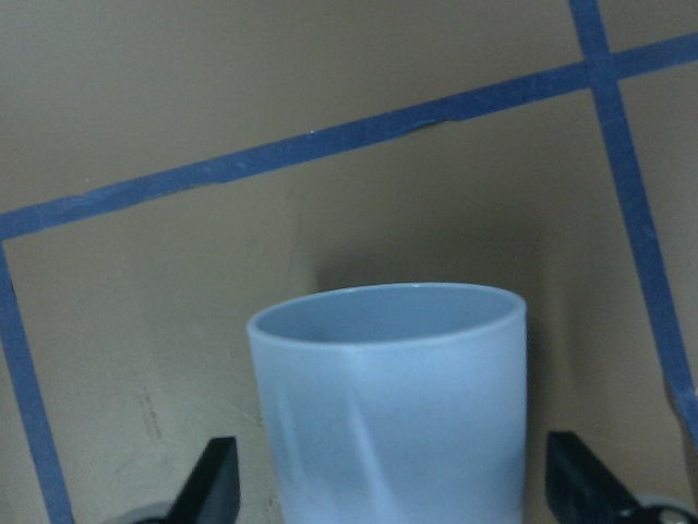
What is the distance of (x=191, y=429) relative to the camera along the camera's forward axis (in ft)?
0.628

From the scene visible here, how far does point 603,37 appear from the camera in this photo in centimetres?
18.3

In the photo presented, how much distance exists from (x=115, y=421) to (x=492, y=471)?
141 mm

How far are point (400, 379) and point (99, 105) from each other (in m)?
0.156

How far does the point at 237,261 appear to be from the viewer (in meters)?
0.189

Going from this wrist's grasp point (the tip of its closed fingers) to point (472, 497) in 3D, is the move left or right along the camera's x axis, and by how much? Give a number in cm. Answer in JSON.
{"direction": "right", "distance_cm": 1.8}

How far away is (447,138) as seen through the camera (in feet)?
0.610

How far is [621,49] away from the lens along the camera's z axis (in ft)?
0.602

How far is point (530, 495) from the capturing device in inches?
7.34

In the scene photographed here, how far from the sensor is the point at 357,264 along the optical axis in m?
0.188

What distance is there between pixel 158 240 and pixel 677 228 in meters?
0.191

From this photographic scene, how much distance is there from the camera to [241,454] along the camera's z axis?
0.626ft

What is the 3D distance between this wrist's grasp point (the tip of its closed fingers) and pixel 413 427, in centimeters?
4.7

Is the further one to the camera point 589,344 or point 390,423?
point 589,344

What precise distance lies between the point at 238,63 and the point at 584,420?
7.24 inches

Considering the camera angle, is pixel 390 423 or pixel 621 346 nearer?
pixel 390 423

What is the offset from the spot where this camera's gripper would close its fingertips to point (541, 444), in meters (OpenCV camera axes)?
(0.058, 0.009, 0.026)

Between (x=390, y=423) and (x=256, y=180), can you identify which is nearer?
(x=390, y=423)

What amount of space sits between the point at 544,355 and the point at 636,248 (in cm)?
5.1

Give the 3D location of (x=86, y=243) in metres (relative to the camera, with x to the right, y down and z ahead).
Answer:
(-0.100, -0.008, 0.191)

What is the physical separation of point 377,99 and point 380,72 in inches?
0.40

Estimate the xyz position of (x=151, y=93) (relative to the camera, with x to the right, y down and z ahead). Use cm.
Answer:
(-7.5, -6.4, 19.0)

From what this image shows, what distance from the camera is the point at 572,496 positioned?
0.129 m

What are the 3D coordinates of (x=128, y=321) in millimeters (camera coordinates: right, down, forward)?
(-84, 22, 191)

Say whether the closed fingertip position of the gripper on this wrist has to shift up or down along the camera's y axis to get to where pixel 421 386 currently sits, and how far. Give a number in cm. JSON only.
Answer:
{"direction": "up", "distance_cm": 3.0}
